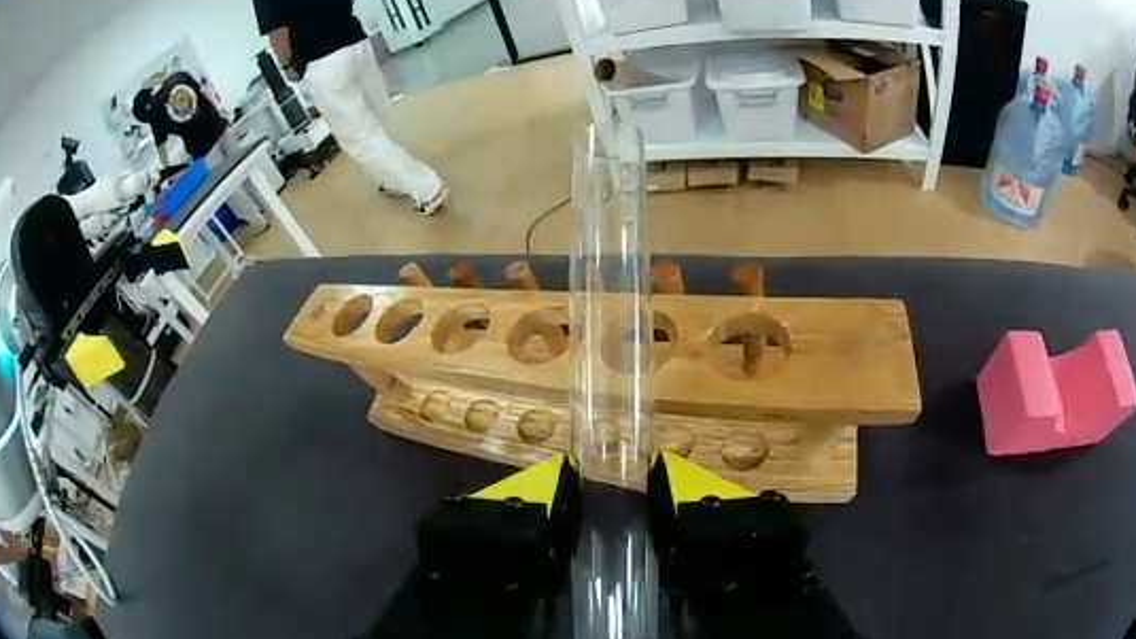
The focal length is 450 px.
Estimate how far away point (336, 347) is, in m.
0.151
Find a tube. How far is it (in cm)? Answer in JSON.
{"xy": [614, 574], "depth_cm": 9.5}
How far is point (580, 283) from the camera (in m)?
0.124
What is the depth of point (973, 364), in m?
0.169
